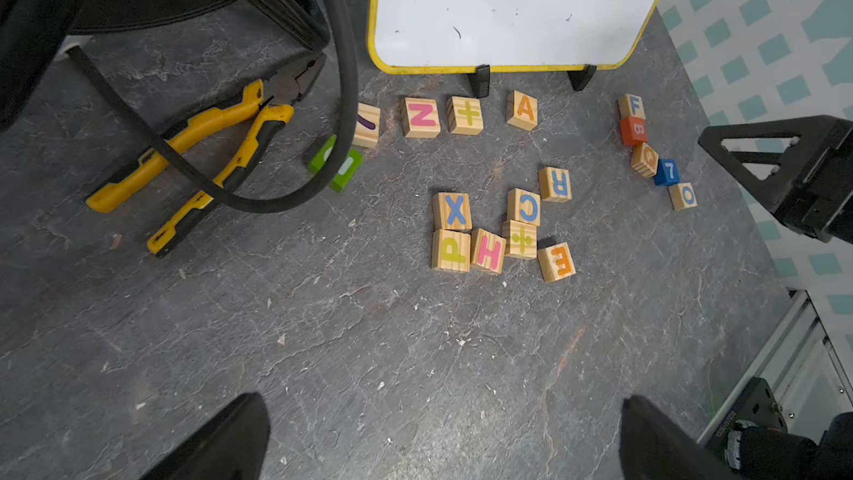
Question: Does the cube seen at (x=462, y=108) sit within 0.012 m of the gripper's aim axis?
A: No
B: Yes
Answer: A

Question: What is the camera-frame offset (left/right, up/down, forward/back) of the whiteboard seen at (x=524, y=6) relative to the cube seen at (x=462, y=108)?
A: right by 0.055 m; up by 0.082 m; back by 0.011 m
B: right by 0.055 m; down by 0.082 m; back by 0.011 m
C: left by 0.055 m; up by 0.082 m; back by 0.011 m
D: left by 0.055 m; down by 0.082 m; back by 0.011 m
Answer: A

Question: For the cube seen at (x=462, y=108) to reach the sign block seen at (x=452, y=212), which vertical direction in the image does it need to move?
A: up
B: down
Answer: B

Question: Would the fingertips end up beyond the sign block seen at (x=452, y=212) if the gripper moved forward exactly 0.3 m?
A: No
B: Yes
Answer: B

